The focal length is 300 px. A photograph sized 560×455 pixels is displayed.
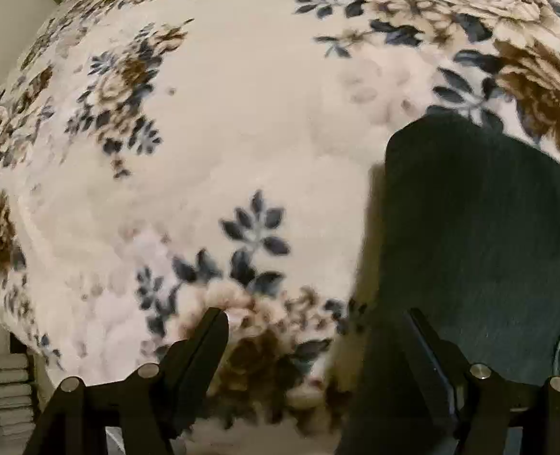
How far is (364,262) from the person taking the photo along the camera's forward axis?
0.197 m

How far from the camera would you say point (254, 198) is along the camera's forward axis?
8.72 inches

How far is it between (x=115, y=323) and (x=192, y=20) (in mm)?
356

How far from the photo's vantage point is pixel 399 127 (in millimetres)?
194

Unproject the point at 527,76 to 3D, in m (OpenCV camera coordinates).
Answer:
(0.218, -0.141, 0.166)

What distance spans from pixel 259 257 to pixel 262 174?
0.063 meters

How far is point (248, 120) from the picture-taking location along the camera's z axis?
0.739ft

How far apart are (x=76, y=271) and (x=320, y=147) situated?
0.287m

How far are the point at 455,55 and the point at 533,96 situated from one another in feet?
0.260

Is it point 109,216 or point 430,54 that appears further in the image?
point 109,216

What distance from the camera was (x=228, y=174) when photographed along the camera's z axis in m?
0.227

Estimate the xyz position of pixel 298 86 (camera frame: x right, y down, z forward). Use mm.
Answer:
(13, -116, 220)

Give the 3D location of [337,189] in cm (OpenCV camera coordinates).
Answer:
(4.0, -2.7, 20.5)

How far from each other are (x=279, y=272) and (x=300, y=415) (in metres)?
0.112

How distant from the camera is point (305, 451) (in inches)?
7.07

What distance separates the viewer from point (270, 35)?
0.244m

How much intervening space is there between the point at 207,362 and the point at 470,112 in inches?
9.25

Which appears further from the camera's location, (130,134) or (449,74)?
(130,134)

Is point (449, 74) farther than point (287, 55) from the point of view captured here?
No

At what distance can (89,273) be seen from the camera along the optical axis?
264mm

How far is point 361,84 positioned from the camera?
0.677 feet
